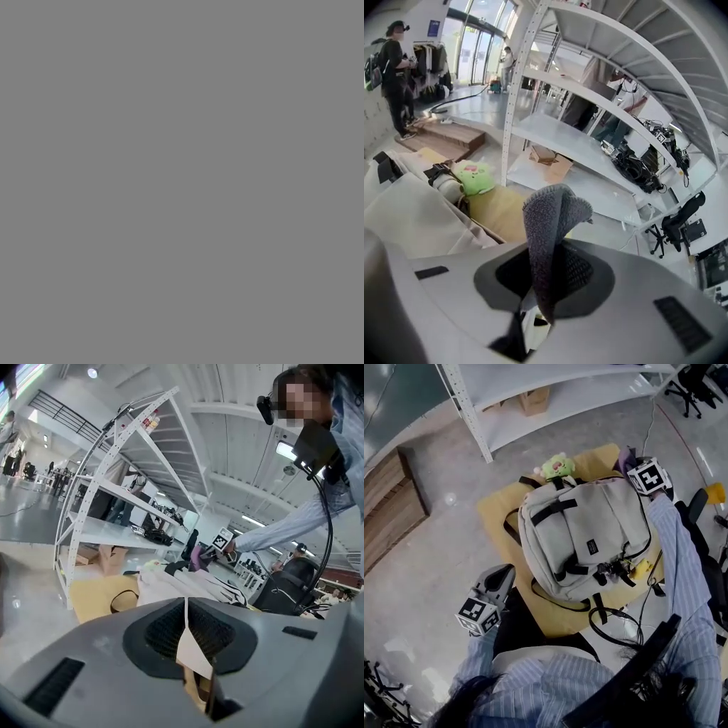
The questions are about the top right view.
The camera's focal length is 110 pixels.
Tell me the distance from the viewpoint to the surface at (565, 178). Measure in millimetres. Around 1244 millimetres
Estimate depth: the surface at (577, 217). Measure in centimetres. Around 8.4 centimetres
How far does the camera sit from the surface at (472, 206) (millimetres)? Around 208 millimetres
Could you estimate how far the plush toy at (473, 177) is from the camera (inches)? Around 8.8 inches
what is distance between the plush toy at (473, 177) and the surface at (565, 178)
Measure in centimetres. Around 109.5 centimetres
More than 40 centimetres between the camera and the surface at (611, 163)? Yes
